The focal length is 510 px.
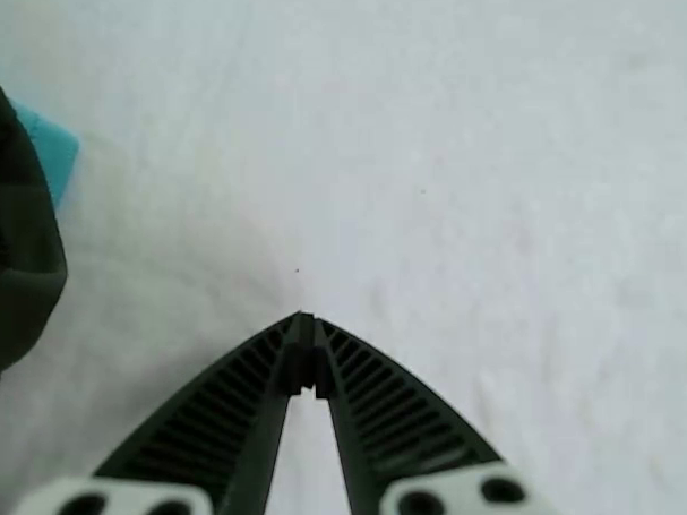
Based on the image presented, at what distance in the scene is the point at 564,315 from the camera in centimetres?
16.4

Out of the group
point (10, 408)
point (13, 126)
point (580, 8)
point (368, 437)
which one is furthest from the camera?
point (580, 8)

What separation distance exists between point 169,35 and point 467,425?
15.1 centimetres

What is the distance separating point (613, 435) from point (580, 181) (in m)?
0.08

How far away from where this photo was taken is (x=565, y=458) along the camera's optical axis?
0.516 ft

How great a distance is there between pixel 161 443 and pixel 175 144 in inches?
4.06

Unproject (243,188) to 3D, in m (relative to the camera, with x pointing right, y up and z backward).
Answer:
(-0.032, 0.022, -0.161)

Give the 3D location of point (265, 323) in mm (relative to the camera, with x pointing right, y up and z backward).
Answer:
(-24, -20, -155)

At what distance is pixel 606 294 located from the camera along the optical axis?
0.546ft

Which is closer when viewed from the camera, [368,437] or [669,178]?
[368,437]

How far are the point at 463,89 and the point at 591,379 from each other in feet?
0.34

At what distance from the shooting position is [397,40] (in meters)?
0.17

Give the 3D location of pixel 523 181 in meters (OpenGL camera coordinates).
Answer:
(0.060, 0.025, -0.170)

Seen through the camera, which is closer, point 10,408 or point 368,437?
point 368,437

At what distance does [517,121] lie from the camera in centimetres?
17.4

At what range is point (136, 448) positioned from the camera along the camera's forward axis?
3.32 inches

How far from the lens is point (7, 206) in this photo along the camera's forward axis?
0.378ft

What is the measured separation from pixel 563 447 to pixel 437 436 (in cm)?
8.9

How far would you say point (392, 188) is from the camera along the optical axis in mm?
166

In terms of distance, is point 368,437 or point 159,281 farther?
point 159,281

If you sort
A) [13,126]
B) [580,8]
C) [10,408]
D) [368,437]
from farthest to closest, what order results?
[580,8]
[10,408]
[13,126]
[368,437]

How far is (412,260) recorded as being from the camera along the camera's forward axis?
163mm

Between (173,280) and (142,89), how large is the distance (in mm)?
63
